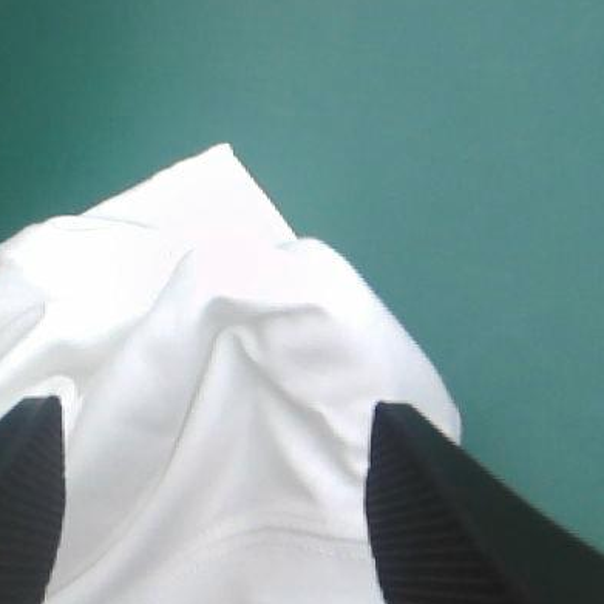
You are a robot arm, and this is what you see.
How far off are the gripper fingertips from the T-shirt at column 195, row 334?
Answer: Approximately 48 millimetres.
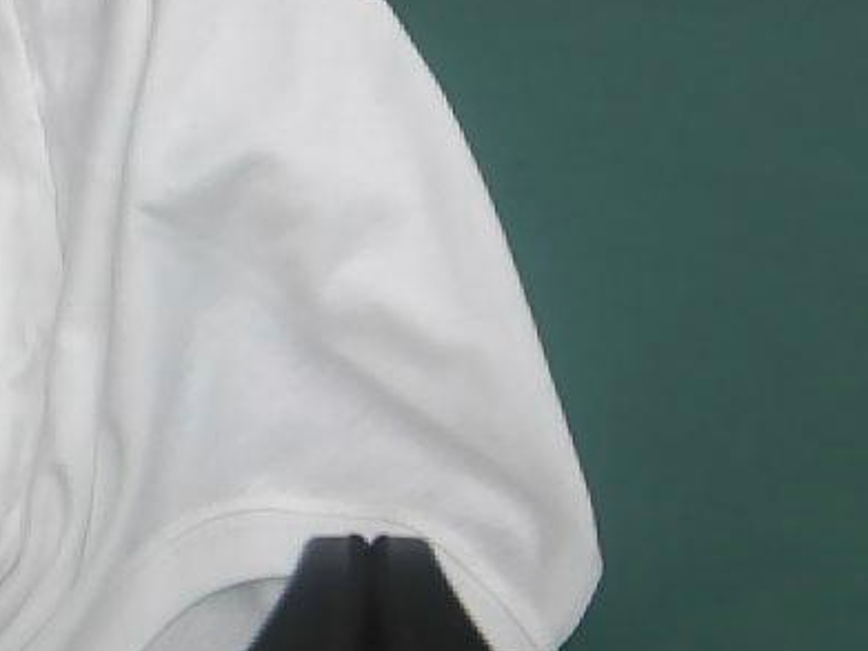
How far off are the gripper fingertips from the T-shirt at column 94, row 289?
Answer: Approximately 235 millimetres.
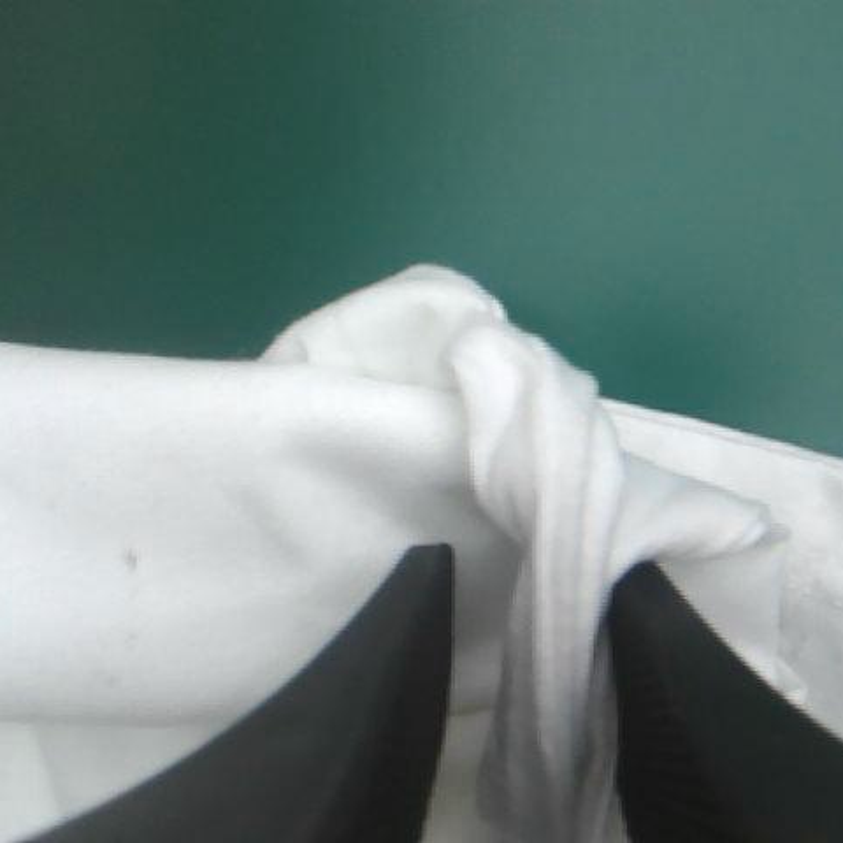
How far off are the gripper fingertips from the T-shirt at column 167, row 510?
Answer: Approximately 56 millimetres.
